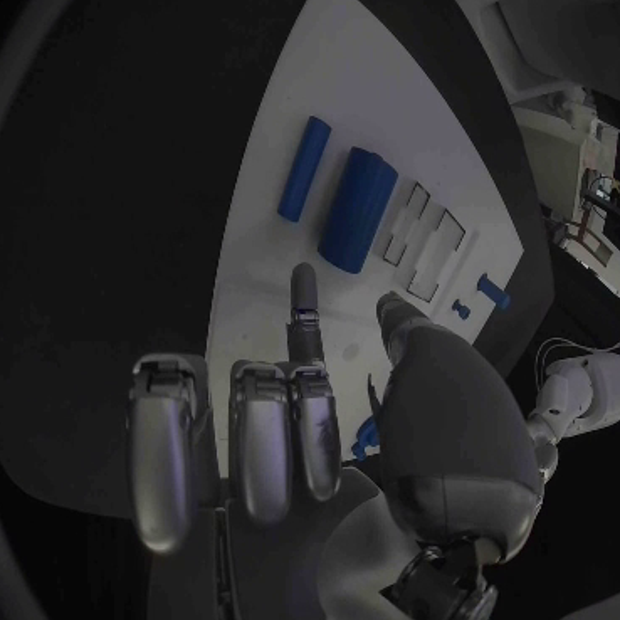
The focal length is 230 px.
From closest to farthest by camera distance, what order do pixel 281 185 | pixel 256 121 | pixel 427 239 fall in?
pixel 256 121
pixel 281 185
pixel 427 239

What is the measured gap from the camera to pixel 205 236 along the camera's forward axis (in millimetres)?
139

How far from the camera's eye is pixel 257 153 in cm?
12.6

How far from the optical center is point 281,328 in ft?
0.559

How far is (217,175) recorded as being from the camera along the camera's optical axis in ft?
0.414

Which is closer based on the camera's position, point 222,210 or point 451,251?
point 222,210

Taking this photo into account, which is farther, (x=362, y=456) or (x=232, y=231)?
(x=362, y=456)

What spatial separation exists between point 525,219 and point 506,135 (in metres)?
0.127

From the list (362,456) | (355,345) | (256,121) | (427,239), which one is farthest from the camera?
(362,456)

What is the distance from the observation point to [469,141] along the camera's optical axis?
6.21 inches

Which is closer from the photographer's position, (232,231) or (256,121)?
(256,121)

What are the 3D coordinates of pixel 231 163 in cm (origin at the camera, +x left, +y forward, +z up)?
(4.9, 12.6, 7.2)

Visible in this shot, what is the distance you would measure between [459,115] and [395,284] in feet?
0.467

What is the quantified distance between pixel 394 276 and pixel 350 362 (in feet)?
0.254

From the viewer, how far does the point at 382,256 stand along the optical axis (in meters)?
0.173

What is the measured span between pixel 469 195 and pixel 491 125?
0.069m

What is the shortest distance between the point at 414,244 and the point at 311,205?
3.48 inches

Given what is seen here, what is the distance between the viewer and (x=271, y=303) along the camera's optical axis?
160mm

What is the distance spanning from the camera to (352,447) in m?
0.314

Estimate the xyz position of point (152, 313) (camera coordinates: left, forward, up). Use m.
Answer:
(0.117, 0.147, 0.001)

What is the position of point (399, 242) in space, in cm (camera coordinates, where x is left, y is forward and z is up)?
(-7.0, 17.0, 4.5)

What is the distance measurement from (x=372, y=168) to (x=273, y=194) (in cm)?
6.3

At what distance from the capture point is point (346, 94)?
0.124m
